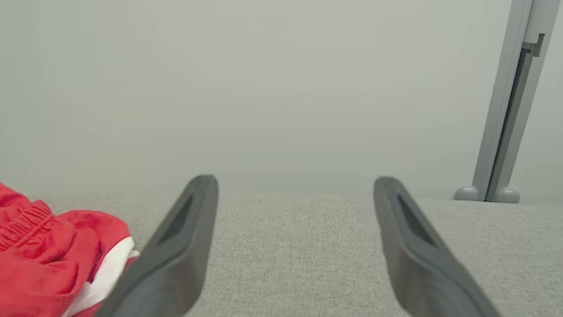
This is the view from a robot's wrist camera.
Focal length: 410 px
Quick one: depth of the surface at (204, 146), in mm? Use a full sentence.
The surface at (204, 146) sits 743 mm from the camera.
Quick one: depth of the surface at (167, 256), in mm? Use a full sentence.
The surface at (167, 256) sits 79 mm from the camera.
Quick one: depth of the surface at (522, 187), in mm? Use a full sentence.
The surface at (522, 187) sits 696 mm from the camera.
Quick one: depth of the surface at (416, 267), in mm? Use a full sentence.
The surface at (416, 267) sits 75 mm from the camera.
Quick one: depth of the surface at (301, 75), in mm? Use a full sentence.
The surface at (301, 75) sits 666 mm from the camera.
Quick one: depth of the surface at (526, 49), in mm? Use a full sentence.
The surface at (526, 49) sits 613 mm from the camera.
